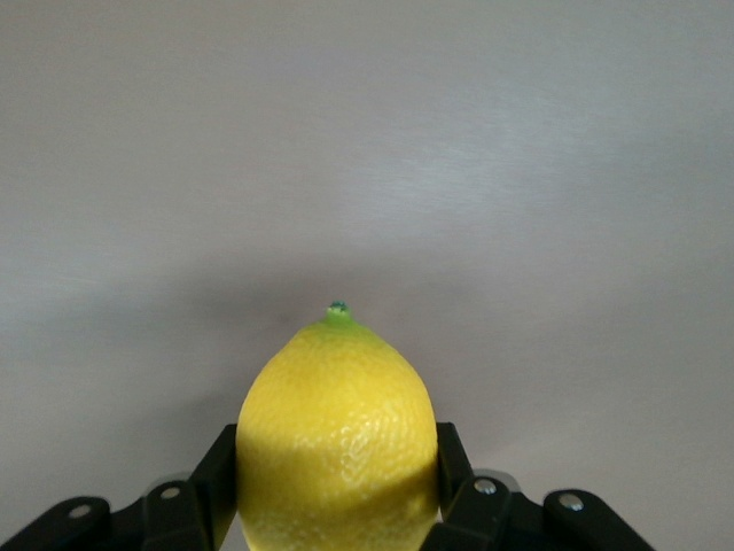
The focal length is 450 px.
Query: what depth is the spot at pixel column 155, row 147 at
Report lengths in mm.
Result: 187 millimeters
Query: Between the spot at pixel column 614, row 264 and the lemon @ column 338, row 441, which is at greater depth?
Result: The spot at pixel column 614, row 264
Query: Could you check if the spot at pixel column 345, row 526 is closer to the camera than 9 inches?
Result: Yep
